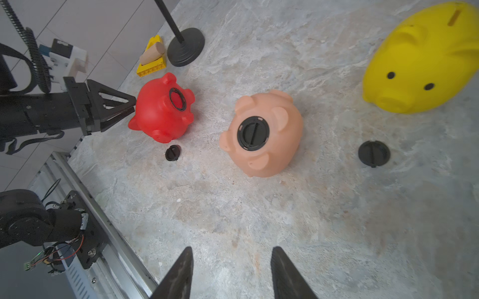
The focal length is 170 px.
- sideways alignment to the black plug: 132 mm to the left.
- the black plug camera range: 373 mm.
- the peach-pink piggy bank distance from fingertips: 151 mm.
